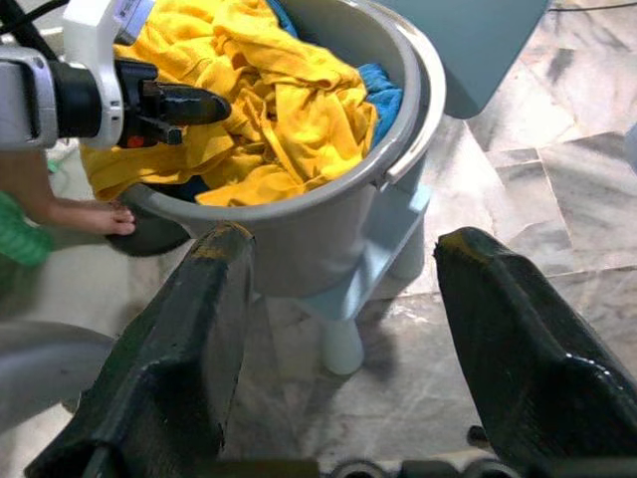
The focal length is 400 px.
The distance separating the basin at (398, 119) and the spot at (603, 98) is roughly 104.8 centimeters.
The depth of the spot at (603, 98) is 108.4 centimeters.
The basin at (398, 119) sits 35.2 centimeters from the camera.
